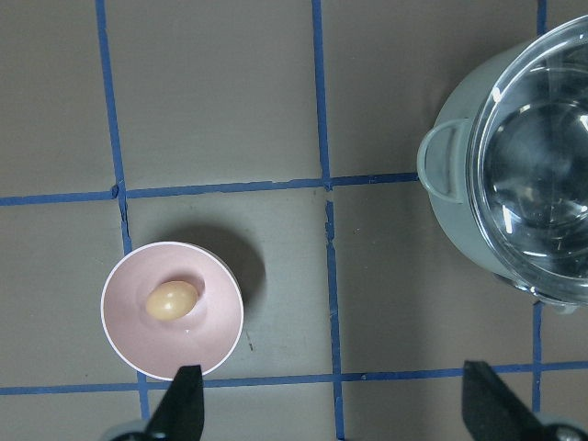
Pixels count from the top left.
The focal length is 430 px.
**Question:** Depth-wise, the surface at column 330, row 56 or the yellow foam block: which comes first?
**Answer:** This photo doesn't show any yellow foam block.

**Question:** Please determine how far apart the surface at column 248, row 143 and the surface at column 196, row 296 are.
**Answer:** Estimated: 18.3 cm.

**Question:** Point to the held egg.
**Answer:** I don't see a held egg.

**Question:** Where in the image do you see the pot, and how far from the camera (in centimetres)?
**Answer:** column 454, row 210, 39.8 cm

